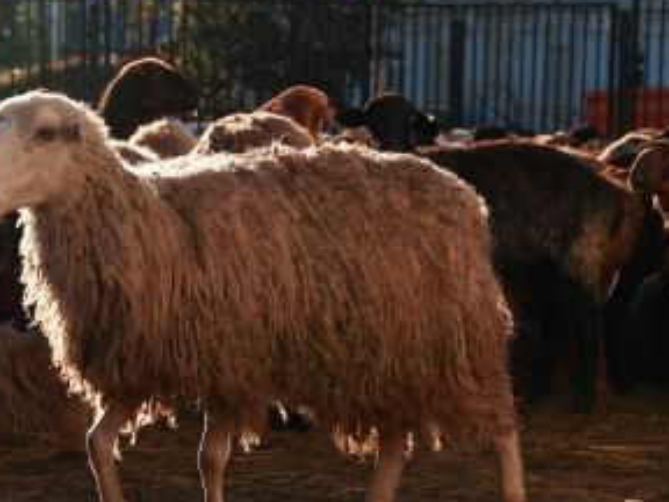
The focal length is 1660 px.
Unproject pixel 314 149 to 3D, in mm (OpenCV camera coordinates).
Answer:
(-77, -391, 6449)

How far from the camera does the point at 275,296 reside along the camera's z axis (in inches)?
236

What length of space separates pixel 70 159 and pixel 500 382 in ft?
6.39

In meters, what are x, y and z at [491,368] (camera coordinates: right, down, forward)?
(0.61, 0.46, 6.52)

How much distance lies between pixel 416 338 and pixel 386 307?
17 cm

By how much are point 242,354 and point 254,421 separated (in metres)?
0.28

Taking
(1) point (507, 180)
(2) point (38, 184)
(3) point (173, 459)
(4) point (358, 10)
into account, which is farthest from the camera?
(4) point (358, 10)

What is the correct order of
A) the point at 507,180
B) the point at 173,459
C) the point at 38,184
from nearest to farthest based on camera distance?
the point at 38,184 → the point at 173,459 → the point at 507,180

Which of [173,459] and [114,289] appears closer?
[114,289]

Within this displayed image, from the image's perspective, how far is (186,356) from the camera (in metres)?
5.86

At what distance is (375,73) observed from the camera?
1849 centimetres

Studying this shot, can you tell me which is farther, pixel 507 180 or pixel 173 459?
pixel 507 180

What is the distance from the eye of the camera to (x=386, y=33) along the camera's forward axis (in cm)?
1978

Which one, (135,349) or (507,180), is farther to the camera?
(507,180)

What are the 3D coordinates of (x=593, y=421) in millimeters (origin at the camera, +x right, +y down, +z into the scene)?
(1425, 943, 9308)

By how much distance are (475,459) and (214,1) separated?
9615 mm

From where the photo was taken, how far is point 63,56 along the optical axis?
1583 cm

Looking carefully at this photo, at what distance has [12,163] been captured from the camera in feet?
18.4

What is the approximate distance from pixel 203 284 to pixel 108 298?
0.35 m

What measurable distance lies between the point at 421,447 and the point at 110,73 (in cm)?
876

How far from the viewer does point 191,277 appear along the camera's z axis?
5873 mm

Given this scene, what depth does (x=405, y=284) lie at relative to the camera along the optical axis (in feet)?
20.4

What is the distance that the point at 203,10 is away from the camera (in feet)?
59.7
